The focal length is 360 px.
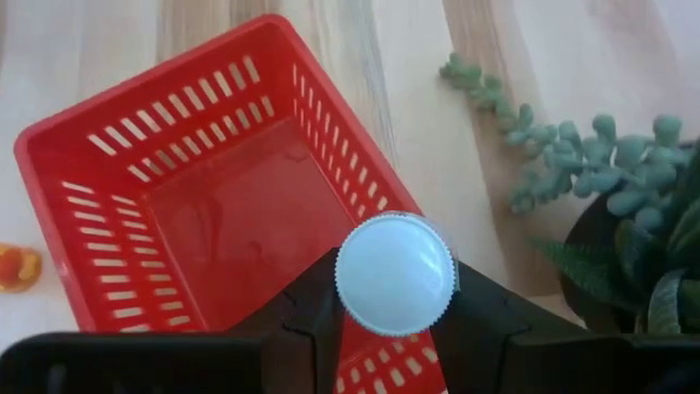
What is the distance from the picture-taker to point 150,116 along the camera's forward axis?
6.09 inches

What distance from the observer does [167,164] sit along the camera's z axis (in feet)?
0.577

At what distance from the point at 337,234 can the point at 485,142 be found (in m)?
0.094

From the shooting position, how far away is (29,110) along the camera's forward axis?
0.199 metres

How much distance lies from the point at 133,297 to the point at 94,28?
0.177 meters

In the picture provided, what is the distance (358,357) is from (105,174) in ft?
0.460

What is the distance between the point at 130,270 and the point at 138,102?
68mm

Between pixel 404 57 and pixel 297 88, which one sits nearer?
pixel 297 88

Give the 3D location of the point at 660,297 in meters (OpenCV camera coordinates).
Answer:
(0.077, 0.025, 0.087)

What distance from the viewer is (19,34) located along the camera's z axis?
0.703 feet

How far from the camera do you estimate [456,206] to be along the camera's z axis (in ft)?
0.597

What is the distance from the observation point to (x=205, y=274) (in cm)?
17.1

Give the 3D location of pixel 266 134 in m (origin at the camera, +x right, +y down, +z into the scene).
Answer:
(-0.044, -0.033, 0.191)

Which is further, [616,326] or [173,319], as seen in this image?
[173,319]

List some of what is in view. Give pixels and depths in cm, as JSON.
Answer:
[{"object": "plant", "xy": [613, 208], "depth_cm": 12.0}]

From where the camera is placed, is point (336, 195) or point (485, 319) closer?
point (485, 319)

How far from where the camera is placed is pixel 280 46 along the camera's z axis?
0.151m

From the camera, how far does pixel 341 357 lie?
159 mm
